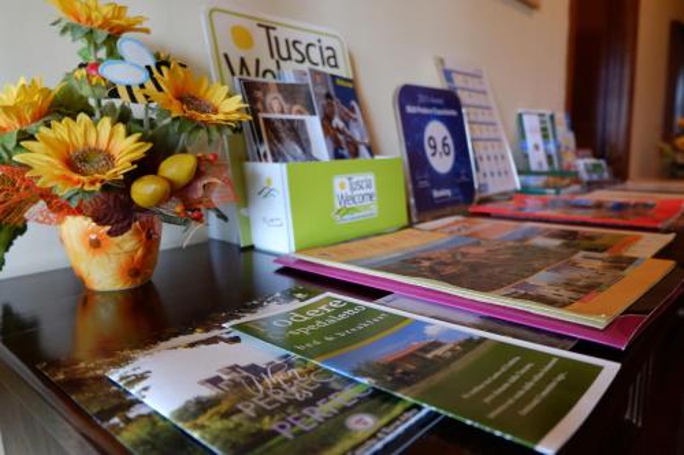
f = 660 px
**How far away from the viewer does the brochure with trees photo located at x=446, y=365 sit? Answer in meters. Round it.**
0.40 m

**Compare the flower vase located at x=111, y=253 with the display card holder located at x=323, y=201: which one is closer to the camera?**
the flower vase

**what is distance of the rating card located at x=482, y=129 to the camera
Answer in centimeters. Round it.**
105 cm

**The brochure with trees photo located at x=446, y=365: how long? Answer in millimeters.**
221 mm

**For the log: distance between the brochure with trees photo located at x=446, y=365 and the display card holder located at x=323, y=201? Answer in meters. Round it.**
0.29 m

